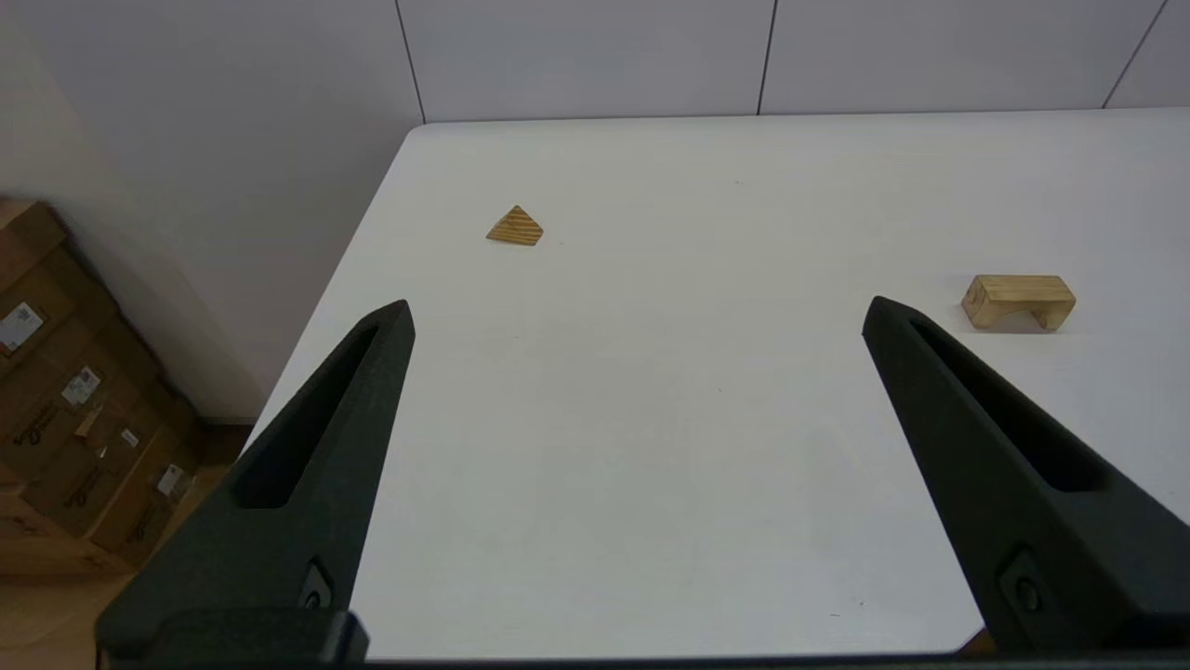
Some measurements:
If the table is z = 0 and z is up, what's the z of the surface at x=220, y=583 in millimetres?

258mm

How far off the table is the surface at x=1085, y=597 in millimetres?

250mm

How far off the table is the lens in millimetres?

318mm

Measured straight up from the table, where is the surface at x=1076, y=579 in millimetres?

250mm

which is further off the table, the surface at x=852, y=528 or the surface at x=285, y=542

the surface at x=285, y=542

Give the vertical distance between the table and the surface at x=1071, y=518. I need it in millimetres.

253mm

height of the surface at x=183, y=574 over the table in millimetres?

258mm

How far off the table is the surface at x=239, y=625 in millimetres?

261mm

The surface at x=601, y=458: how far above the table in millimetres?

0mm

